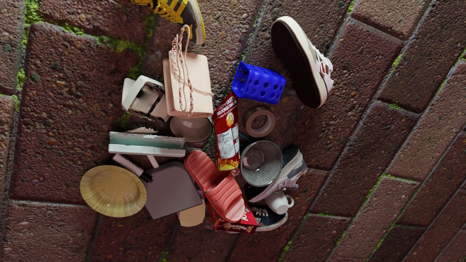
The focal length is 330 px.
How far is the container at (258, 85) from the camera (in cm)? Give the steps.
Opposite edges: (233, 77), (282, 91)
True size parallel to the image plane ≈ 13.8 cm
Apparent size = √((282 − 233)² + (91 − 77)²) = 51 px
Distance from the camera = focal length × true size ÷ apparent size = 330 × 13.8 ÷ 51 = 89.3 cm
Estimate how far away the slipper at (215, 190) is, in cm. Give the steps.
Opposite edges: (193, 150), (240, 219)
True size parallel to the image plane ≈ 24.4 cm
Apparent size = √((240 − 193)² + (219 − 150)²) = 83 px
Distance from the camera = focal length × true size ÷ apparent size = 330 × 24.4 ÷ 83 = 97.0 cm
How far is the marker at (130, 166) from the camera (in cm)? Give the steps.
Opposite edges: (114, 155), (152, 181)
True size parallel to the image plane ≈ 12.9 cm
Apparent size = √((152 − 114)² + (181 − 155)²) = 46 px
Distance from the camera = focal length × true size ÷ apparent size = 330 × 12.9 ÷ 46 = 92.5 cm
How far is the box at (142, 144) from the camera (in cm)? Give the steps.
Opposite edges: (109, 141), (184, 147)
True size parallel to the image plane ≈ 20.0 cm
Apparent size = √((184 − 109)² + (147 − 141)²) = 75 px
Distance from the camera = focal length × true size ÷ apparent size = 330 × 20.0 ÷ 75 = 88.0 cm
